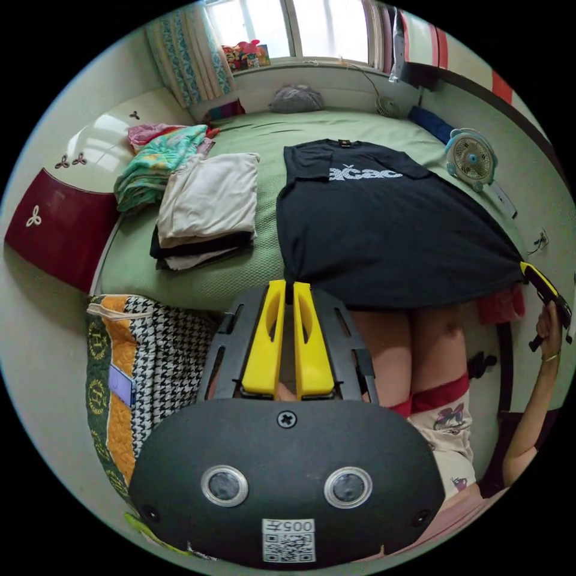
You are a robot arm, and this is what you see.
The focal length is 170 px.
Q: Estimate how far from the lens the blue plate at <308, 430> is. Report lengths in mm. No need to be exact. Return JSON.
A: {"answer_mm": null}
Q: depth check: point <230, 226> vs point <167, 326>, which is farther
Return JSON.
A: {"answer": "point <167, 326>"}
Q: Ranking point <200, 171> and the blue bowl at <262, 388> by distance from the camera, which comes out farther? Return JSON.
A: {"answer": null}
